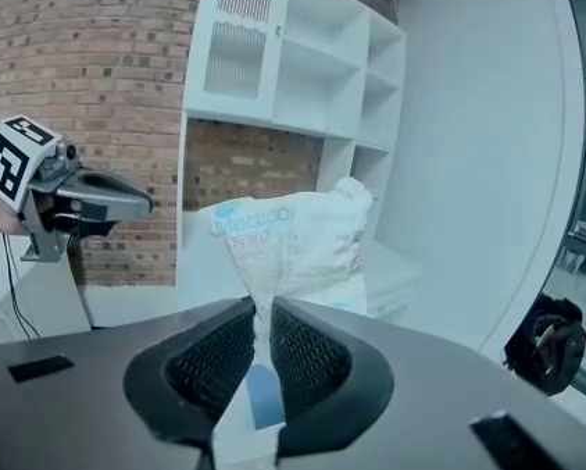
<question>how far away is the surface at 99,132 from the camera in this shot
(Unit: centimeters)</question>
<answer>Around 61.7 cm.</answer>
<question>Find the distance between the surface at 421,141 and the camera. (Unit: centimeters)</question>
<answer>Estimated at 109.6 cm.</answer>
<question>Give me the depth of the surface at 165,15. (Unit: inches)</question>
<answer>Its depth is about 20.2 in.</answer>
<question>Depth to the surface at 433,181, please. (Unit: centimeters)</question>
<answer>Its depth is about 108.1 cm.</answer>
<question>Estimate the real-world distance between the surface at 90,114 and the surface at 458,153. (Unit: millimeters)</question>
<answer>Best guess: 1808 mm.</answer>
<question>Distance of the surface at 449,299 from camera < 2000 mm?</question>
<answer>Yes.</answer>
